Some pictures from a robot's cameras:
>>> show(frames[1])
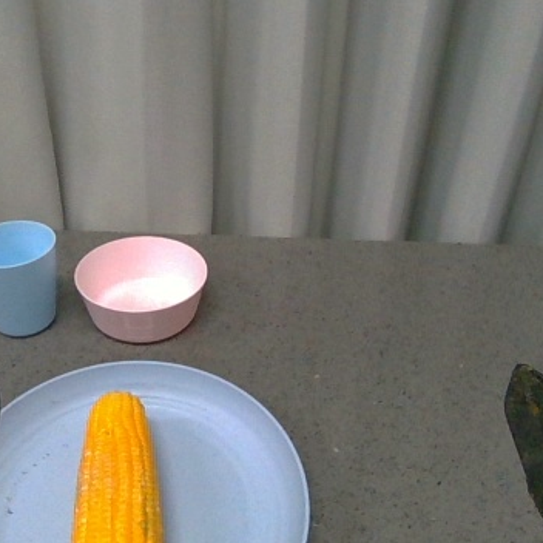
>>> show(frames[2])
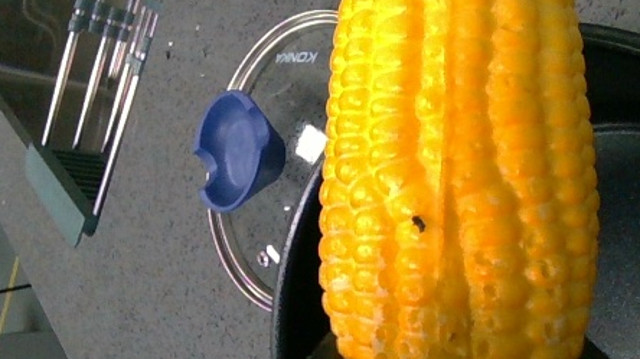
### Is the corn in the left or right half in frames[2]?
Right

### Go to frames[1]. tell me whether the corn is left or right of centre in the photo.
Left

